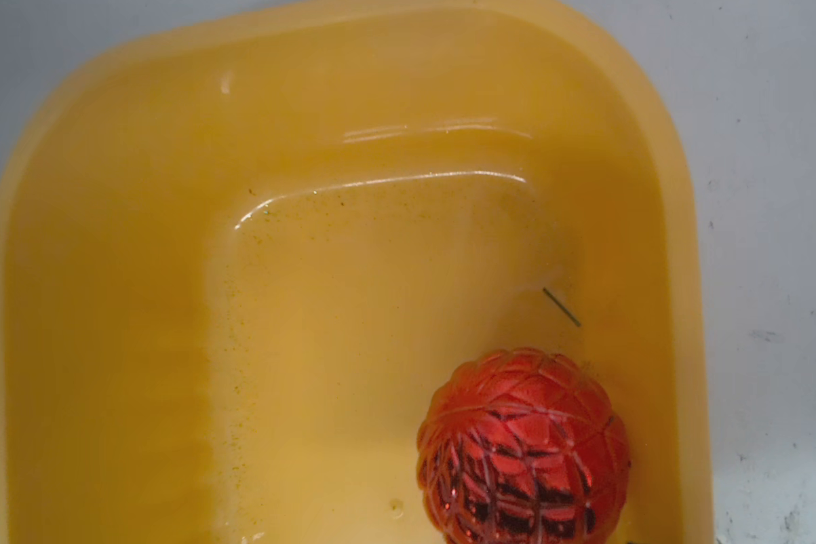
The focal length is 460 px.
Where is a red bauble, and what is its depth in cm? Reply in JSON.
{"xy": [526, 462], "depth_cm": 10.7}
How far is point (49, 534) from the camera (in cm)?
11.7
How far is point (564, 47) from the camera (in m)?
0.10
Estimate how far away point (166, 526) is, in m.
0.15
